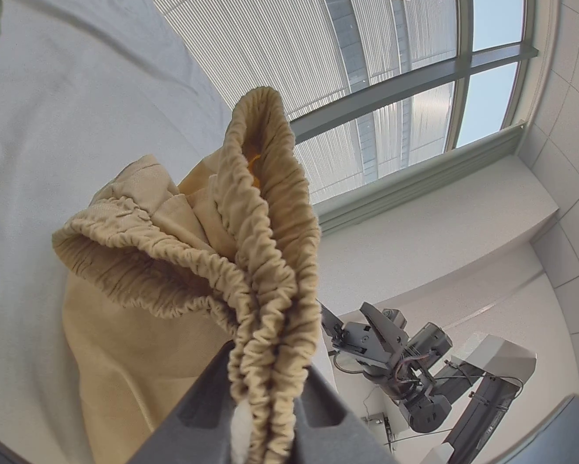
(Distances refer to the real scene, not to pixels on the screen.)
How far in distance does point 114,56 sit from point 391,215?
2.226 meters

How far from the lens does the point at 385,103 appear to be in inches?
49.94

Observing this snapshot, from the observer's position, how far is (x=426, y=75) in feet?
3.917

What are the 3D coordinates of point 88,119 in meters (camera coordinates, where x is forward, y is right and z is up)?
(0.197, -0.249, 0.142)

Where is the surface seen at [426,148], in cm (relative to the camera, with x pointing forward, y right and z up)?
(180.5, 123.6, 71.9)

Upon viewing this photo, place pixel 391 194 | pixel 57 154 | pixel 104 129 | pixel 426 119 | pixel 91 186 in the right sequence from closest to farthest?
pixel 57 154 < pixel 91 186 < pixel 104 129 < pixel 426 119 < pixel 391 194

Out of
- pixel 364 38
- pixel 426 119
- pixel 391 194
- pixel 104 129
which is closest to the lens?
pixel 104 129

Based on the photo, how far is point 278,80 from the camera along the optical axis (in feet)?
3.631

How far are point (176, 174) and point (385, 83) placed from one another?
1.499 metres

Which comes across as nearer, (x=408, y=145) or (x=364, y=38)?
(x=364, y=38)

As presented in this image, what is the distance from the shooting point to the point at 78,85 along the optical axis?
0.183 m

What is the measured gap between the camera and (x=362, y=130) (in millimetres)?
1478

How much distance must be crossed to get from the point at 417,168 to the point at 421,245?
66.5 centimetres

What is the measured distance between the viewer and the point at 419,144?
1741 millimetres

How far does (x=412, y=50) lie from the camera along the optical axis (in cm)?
112.1

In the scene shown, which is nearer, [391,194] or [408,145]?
[408,145]

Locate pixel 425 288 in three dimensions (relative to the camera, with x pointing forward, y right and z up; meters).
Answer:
(1.967, 1.284, -0.527)

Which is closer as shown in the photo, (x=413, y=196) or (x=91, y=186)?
(x=91, y=186)

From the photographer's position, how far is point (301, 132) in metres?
1.333

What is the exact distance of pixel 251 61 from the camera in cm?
97.4

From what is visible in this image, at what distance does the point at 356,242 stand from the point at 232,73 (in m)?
1.691

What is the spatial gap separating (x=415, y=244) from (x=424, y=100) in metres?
1.184

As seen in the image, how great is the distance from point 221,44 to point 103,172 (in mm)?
1049
